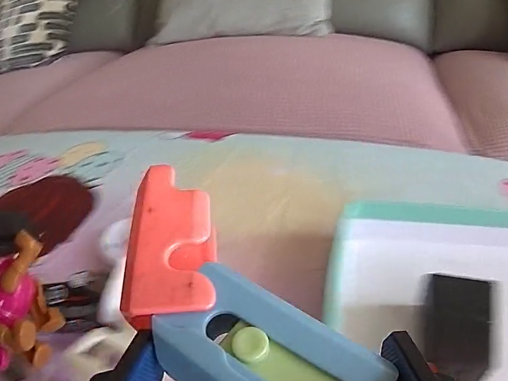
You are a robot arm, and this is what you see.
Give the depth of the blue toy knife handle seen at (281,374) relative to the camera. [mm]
The camera is 97 millimeters from the blue toy knife handle seen at (281,374).
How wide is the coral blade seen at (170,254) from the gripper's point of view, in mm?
29 millimeters, roughly.
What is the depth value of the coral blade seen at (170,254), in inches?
That's 4.7 inches.
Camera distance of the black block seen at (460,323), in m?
Looks like 0.168 meters.
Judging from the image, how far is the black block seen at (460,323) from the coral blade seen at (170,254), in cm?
That's roughly 13.8 centimeters.
